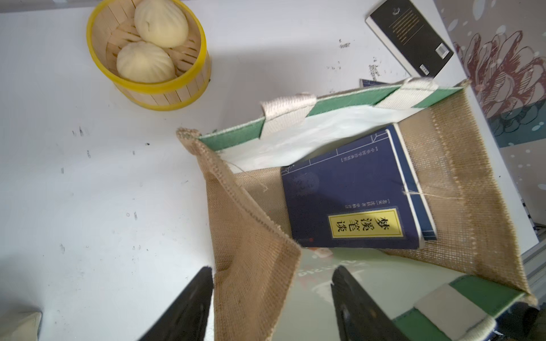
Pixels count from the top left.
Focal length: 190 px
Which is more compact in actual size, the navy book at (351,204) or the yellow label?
the yellow label
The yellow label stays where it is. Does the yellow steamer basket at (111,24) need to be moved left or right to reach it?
right
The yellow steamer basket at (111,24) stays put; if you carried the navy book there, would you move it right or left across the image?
left
